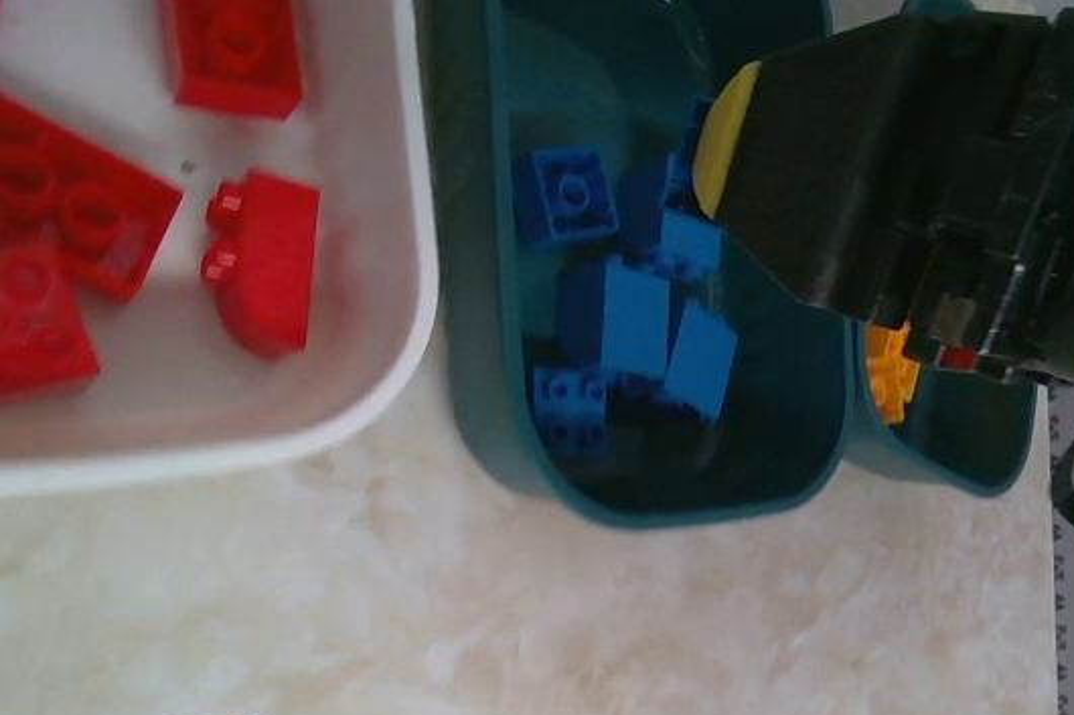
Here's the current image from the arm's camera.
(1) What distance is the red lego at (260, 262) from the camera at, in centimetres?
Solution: 21.7cm
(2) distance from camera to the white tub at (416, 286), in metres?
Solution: 0.211m
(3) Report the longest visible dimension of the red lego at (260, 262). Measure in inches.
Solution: 2.0in
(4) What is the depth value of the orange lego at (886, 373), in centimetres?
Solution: 38.9cm
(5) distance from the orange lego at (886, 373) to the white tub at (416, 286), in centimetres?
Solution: 25.4cm
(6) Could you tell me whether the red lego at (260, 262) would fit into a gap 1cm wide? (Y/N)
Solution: N
